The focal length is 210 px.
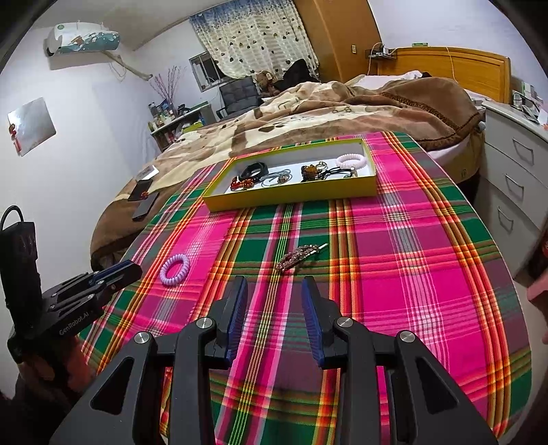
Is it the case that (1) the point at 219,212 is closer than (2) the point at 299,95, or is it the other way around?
(1) the point at 219,212

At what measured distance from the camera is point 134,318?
0.737 feet

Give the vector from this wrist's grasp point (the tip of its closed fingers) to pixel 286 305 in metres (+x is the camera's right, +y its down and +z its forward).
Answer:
(0.012, 0.035, 0.061)

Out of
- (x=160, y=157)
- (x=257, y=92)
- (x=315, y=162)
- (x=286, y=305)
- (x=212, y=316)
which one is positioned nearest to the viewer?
(x=212, y=316)

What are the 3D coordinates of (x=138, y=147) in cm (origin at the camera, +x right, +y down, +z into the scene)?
(-150.2, -91.5, 187.5)

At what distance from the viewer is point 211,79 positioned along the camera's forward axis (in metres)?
2.199

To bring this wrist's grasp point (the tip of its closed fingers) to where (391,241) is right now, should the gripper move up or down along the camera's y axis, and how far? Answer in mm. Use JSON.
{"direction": "up", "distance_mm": 24}

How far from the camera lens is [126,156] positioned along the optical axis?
5.554ft

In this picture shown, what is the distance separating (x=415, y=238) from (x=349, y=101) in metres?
1.153

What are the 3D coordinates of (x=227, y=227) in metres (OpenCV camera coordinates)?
(-0.068, -0.003, 0.314)

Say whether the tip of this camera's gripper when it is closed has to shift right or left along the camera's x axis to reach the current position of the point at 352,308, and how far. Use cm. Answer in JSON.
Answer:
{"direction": "right", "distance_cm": 6.9}

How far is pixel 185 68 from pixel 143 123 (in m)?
0.946

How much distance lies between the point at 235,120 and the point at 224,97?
1374 millimetres

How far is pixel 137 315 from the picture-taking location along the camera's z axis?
0.227 m

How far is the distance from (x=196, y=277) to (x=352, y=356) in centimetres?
23.4

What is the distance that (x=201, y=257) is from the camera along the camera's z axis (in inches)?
11.06

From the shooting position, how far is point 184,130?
2.178 meters

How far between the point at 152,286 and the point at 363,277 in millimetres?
277

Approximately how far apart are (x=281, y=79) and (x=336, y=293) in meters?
2.786

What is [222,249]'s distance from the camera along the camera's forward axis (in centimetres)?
28.1

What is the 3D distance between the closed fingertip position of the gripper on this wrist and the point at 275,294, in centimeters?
8.0

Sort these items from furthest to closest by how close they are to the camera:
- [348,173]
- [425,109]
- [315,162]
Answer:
[425,109] → [315,162] → [348,173]

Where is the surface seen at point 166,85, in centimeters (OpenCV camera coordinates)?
(-143.7, -195.6, 210.0)

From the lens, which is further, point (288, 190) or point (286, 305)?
point (288, 190)

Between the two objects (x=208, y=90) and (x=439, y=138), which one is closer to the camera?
(x=439, y=138)

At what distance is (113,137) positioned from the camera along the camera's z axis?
4.912ft

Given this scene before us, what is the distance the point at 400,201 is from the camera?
0.243 metres
